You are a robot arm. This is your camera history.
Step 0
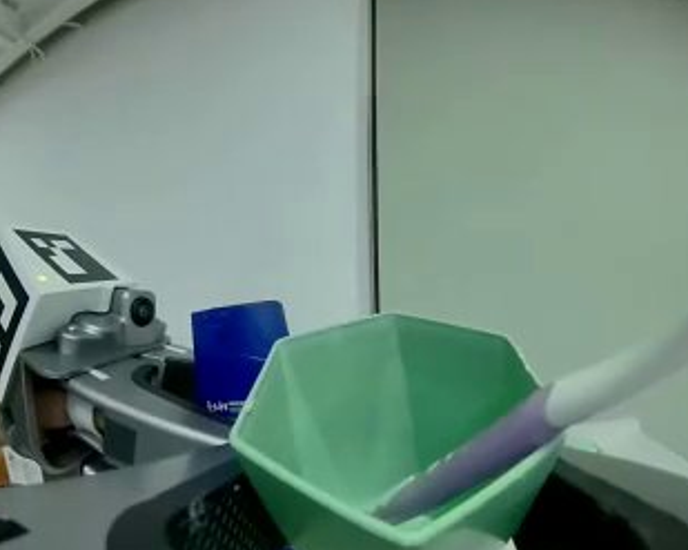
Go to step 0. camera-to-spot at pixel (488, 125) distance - 97 centimetres
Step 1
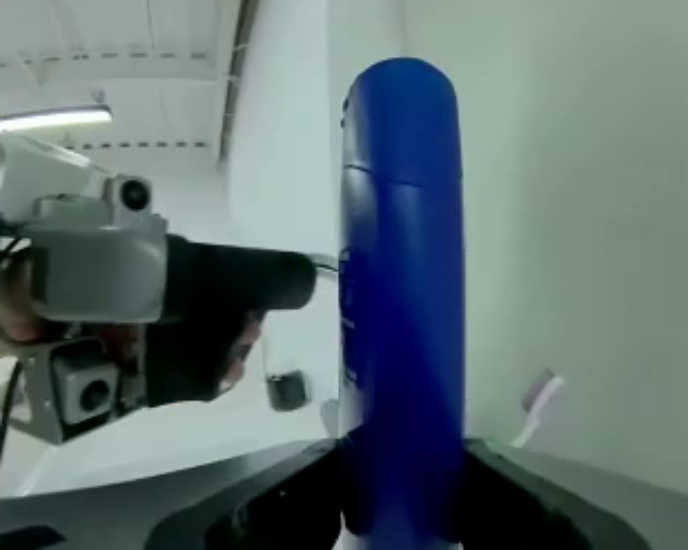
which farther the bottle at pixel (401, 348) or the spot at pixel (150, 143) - the spot at pixel (150, 143)
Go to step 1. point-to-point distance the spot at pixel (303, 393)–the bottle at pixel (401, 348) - 63 centimetres
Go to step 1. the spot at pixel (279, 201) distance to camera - 100 centimetres
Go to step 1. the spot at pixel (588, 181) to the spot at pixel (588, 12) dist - 21 centimetres
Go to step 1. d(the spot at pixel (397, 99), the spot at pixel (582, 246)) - 35 centimetres
